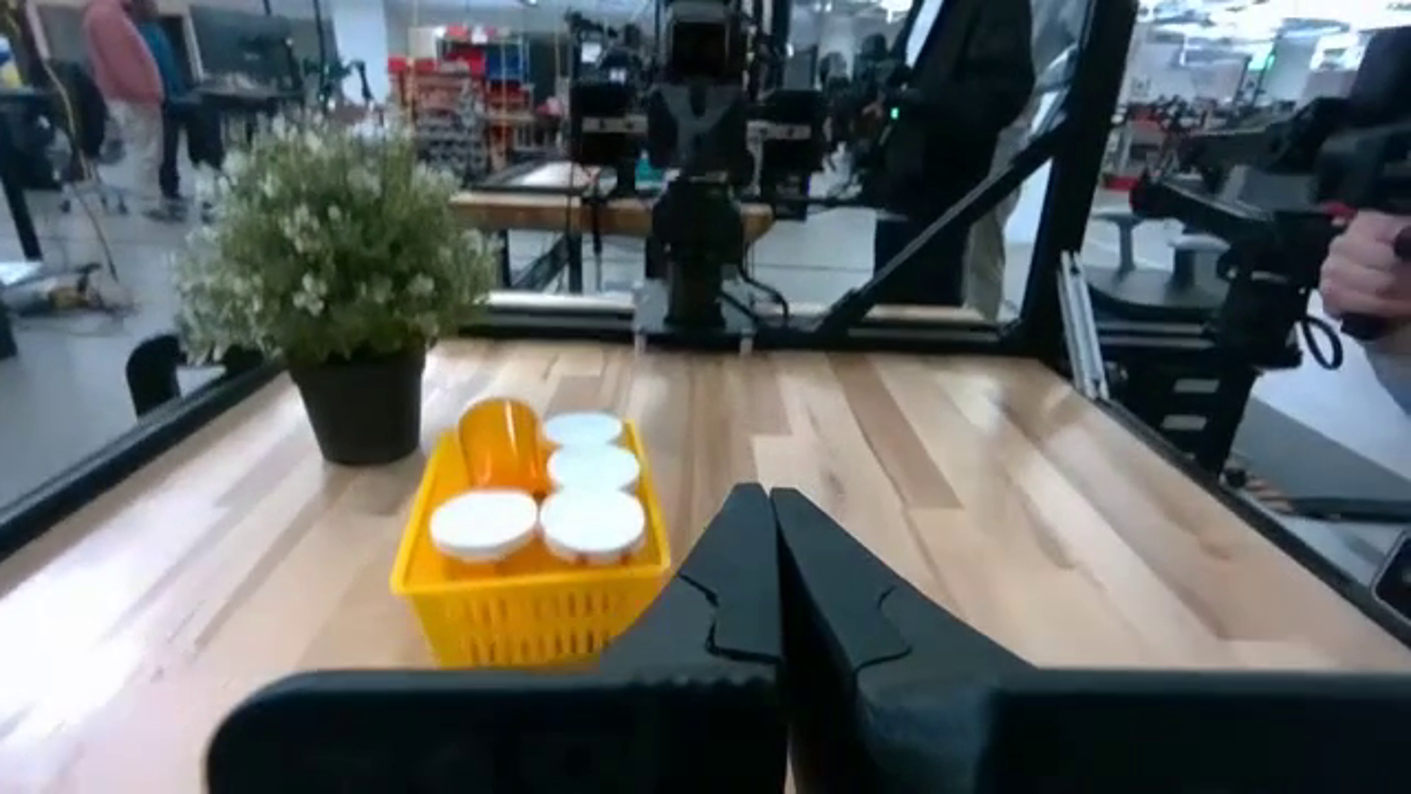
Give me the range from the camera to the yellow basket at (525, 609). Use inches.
11.7in or so.
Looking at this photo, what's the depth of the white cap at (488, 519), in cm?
Roughly 30.6cm.
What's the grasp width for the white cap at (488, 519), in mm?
Close to 45mm.
